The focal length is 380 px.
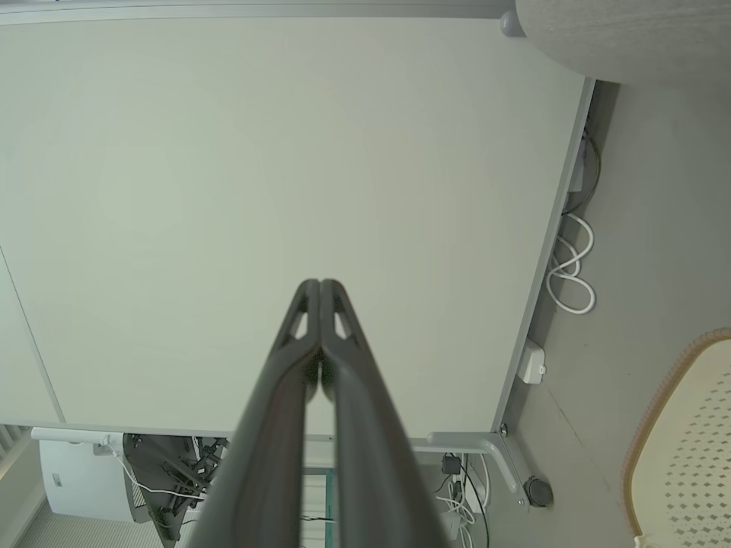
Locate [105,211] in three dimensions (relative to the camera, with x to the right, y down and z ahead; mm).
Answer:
(-517, -124, 684)

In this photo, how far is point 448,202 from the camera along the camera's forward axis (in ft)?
2.43

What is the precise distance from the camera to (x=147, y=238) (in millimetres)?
717

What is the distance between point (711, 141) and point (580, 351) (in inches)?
17.20

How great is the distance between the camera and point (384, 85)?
63.9cm

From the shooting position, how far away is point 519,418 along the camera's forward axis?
1.05 metres

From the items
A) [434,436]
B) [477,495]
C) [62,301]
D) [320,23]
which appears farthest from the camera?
[477,495]

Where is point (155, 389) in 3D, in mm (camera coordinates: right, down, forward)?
(-534, 295, 894)

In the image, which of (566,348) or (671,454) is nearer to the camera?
(671,454)

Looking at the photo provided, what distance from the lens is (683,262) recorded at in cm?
57.8

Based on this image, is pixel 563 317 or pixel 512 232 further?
pixel 563 317

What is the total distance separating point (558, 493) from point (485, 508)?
473 mm

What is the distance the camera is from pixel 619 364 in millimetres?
703

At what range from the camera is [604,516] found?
72.3 centimetres

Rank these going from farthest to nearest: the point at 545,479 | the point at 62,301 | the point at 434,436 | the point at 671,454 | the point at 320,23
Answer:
1. the point at 434,436
2. the point at 545,479
3. the point at 62,301
4. the point at 320,23
5. the point at 671,454

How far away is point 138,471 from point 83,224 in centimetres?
75.5

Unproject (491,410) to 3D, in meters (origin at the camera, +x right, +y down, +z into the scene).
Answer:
(0.324, 0.355, 1.004)

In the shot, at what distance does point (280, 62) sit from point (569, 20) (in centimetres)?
46.3

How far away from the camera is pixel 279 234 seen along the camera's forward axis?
2.427ft

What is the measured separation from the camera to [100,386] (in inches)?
34.54

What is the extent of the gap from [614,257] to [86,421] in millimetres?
1303

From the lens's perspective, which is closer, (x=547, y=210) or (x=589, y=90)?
(x=589, y=90)

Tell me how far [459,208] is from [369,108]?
257mm
